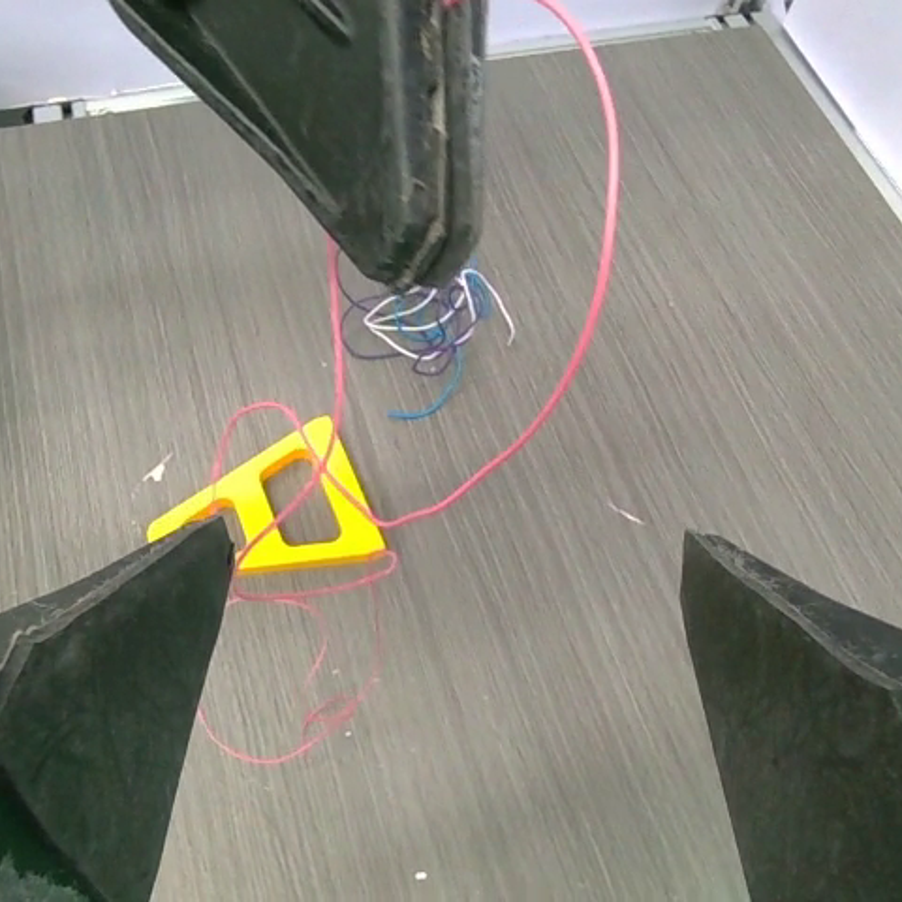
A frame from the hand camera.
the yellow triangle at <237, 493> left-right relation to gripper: left
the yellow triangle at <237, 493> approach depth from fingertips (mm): 206
